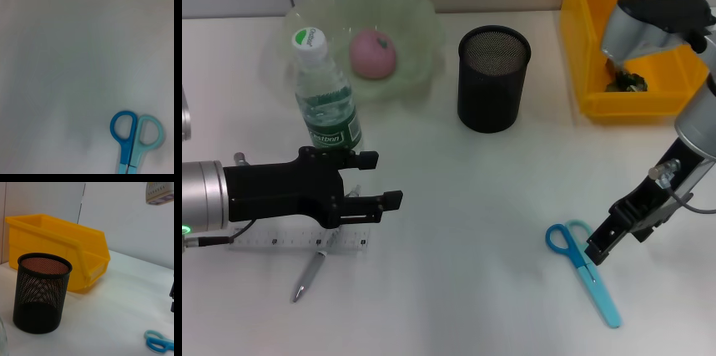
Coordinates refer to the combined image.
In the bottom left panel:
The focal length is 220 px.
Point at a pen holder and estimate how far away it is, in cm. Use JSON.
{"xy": [42, 291], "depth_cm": 31.4}
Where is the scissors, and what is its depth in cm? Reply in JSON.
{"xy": [168, 345], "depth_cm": 36.4}
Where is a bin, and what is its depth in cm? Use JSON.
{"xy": [63, 243], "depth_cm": 43.3}
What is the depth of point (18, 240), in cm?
48.5
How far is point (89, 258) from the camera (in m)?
0.552
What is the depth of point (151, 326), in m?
0.416
